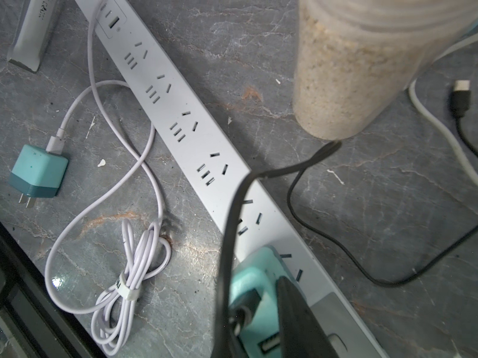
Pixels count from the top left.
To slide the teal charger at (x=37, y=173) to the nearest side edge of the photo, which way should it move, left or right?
Left.
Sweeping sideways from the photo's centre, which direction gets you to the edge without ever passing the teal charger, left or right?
Right.
